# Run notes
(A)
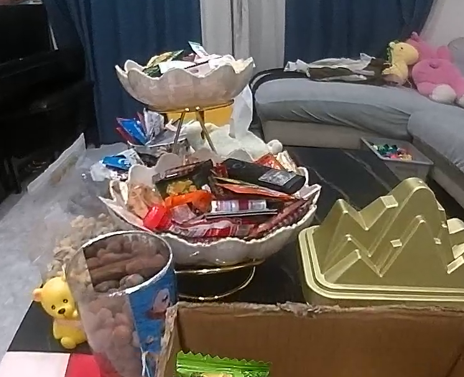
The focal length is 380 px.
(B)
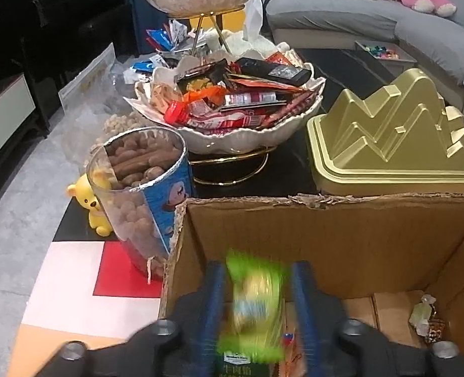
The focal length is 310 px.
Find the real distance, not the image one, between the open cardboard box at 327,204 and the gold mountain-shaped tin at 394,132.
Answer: Around 13.9cm.
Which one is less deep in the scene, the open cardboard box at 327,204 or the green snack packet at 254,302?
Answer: The green snack packet.
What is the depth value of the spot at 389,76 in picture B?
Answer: Around 70.6cm.
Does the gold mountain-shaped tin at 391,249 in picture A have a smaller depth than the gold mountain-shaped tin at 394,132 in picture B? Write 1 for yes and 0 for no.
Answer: 0
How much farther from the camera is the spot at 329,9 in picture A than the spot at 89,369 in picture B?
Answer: 228.8cm.
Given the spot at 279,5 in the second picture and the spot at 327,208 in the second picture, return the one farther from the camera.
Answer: The spot at 279,5 in the second picture.
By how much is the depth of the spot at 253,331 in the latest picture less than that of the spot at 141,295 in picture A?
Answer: 17.8cm.
